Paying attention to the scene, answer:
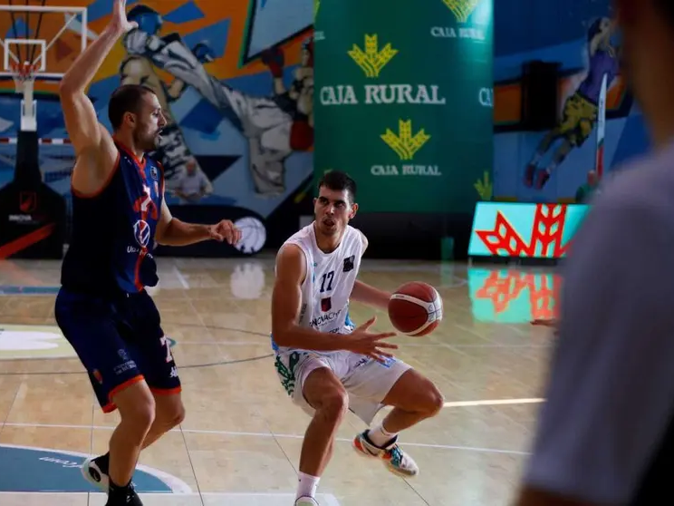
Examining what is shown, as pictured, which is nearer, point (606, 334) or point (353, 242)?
point (606, 334)

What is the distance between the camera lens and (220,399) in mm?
7604

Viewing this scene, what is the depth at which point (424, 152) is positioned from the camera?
1870 cm

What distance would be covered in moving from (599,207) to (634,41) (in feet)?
0.63

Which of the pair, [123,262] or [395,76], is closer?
[123,262]

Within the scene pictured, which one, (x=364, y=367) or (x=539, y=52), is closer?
(x=364, y=367)

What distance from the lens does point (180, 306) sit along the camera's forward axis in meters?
12.5

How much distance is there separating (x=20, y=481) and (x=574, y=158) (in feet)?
51.2

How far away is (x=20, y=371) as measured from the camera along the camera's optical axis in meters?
8.51

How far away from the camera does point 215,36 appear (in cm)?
2119

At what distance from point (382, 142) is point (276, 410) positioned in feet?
38.9

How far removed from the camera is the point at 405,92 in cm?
1861

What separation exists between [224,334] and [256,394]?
2.84m

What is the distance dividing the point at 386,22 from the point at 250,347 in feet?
32.7

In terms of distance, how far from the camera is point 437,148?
18.7m

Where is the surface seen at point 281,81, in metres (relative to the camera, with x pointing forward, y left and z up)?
(21.33, 1.08, 3.34)

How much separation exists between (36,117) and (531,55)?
9.40 m

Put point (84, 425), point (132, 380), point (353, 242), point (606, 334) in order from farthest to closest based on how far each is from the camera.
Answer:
point (84, 425) > point (353, 242) > point (132, 380) > point (606, 334)

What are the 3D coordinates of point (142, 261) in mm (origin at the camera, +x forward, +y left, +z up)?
(4889, 867, -38)

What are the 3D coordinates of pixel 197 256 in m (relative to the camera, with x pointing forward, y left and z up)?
(19.91, 2.53, -0.06)

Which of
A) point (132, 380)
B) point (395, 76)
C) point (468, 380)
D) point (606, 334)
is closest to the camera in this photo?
point (606, 334)

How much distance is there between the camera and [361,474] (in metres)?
5.82

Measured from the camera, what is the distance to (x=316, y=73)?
767 inches
